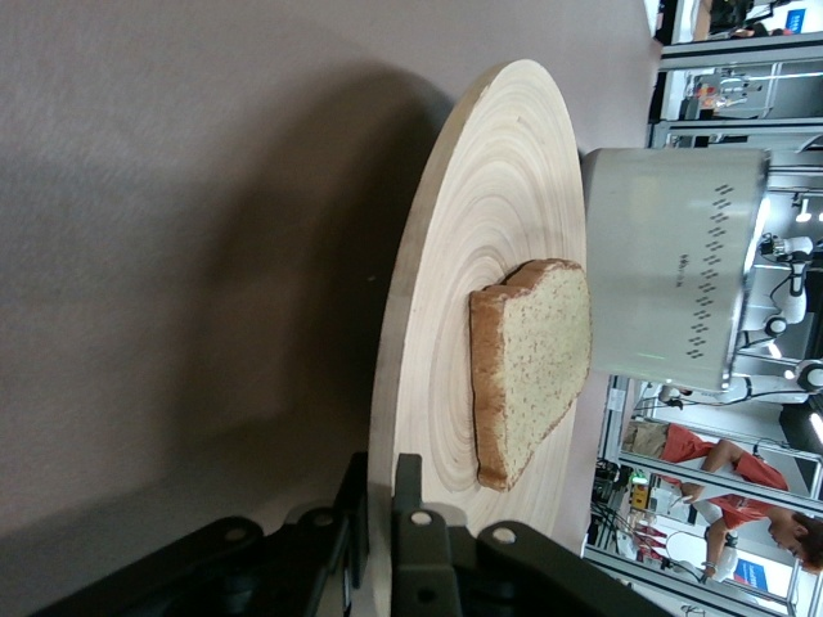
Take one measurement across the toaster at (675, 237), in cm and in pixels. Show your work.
Real size ≈ 23.9 cm
Opposite edges: (675, 149), (675, 383)
Size in pixels = 383 - 149 = 234 px
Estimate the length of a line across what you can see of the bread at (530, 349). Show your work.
Real size ≈ 10.9 cm
Opposite edges: (527, 262), (534, 452)
Size in pixels = sqrt((534 - 527)^2 + (452 - 262)^2) = 190 px
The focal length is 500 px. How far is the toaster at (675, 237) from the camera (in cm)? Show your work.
Depth = focal length * real size / size in pixels = 500 * 23.9 / 234 = 51.1 cm
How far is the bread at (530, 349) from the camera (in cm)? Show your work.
Depth = focal length * real size / size in pixels = 500 * 10.9 / 190 = 28.7 cm
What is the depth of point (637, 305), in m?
0.51
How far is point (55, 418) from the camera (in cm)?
11.3
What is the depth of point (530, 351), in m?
0.27
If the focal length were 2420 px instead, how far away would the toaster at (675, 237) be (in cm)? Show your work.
Depth = focal length * real size / size in pixels = 2420 * 23.9 / 234 = 247.2 cm
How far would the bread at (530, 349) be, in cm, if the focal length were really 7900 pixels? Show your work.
Depth = focal length * real size / size in pixels = 7900 * 10.9 / 190 = 453.2 cm
